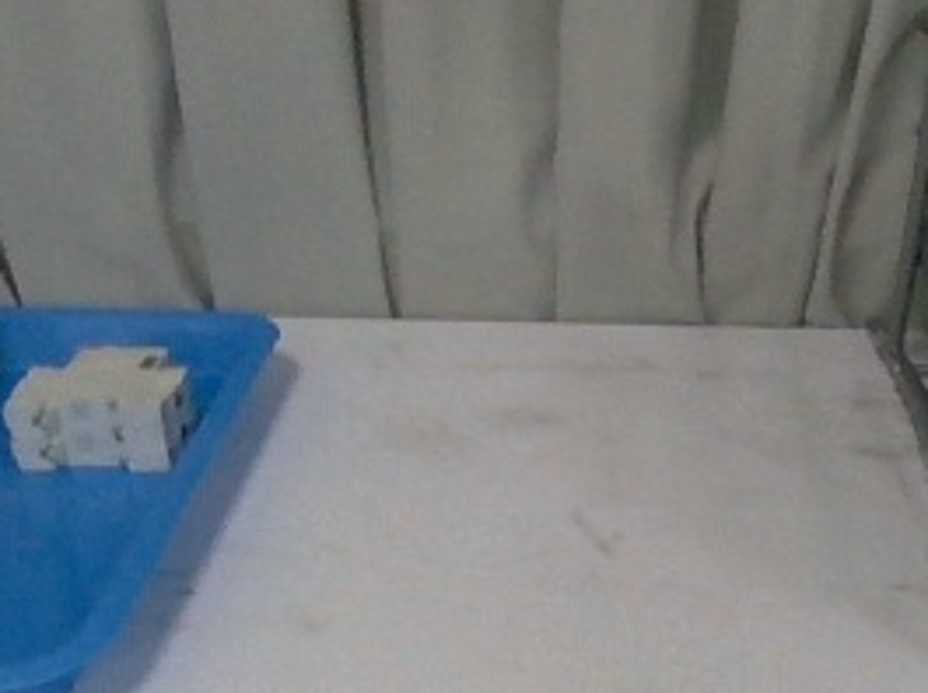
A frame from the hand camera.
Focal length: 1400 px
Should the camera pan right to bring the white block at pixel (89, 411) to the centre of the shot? no
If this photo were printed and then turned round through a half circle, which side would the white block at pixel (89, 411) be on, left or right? right
